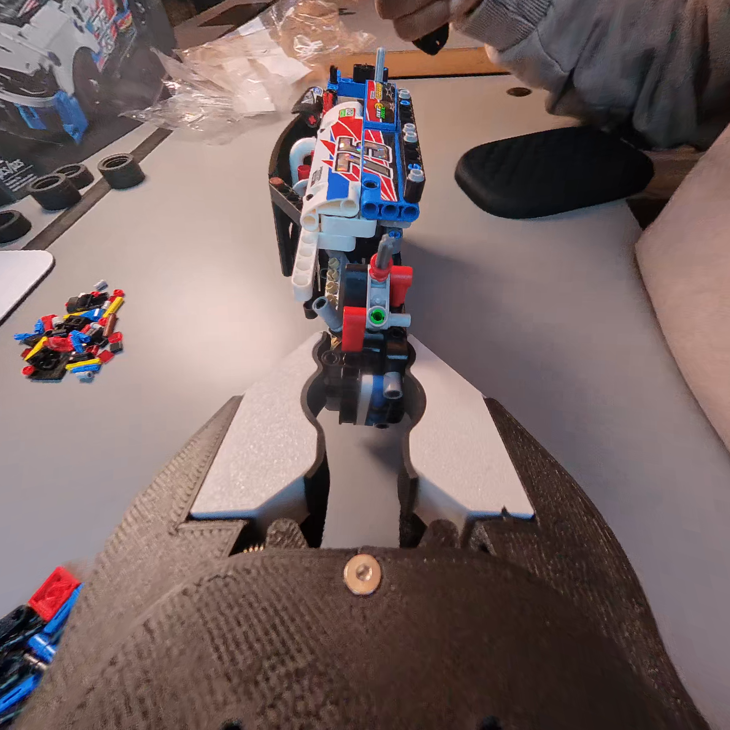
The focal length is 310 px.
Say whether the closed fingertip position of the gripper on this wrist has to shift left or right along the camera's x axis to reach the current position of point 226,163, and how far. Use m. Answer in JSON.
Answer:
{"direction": "left", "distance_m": 0.181}

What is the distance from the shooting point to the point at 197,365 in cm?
22.6

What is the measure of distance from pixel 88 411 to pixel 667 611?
1.120 feet

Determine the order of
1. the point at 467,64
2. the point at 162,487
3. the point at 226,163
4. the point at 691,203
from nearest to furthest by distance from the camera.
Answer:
the point at 162,487 < the point at 691,203 < the point at 226,163 < the point at 467,64

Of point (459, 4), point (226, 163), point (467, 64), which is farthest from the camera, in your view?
point (467, 64)

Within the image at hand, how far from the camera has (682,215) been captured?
0.722 feet

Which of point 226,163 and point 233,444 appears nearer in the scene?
point 233,444

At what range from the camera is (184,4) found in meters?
0.708

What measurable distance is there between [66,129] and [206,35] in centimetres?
47.5

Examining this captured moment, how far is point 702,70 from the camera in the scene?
0.885 ft

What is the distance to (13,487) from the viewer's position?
0.606ft

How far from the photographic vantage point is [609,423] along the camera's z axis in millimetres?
184

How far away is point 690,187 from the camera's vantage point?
22.2cm

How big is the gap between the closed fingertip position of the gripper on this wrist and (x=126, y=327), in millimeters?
220

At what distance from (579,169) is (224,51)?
545 millimetres

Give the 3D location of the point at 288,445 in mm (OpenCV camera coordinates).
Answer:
(-20, 20, 78)

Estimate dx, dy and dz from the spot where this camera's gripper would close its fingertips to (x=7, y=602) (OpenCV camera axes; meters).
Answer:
(-0.178, 0.133, 0.000)

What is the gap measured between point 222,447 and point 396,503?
0.118 meters

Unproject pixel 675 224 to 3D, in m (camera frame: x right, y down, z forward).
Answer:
(0.227, -0.103, 0.225)

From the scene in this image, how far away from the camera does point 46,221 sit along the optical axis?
349 millimetres

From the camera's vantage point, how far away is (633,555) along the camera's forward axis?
0.484ft

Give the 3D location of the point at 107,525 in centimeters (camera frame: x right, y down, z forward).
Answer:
(-14.3, 8.9, 17.0)

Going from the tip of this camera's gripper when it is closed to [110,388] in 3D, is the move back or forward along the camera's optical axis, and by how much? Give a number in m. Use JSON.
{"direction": "forward", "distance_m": 0.067}

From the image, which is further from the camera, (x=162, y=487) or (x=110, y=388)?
(x=110, y=388)

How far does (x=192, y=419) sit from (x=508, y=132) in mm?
489

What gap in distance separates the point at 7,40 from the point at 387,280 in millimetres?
569
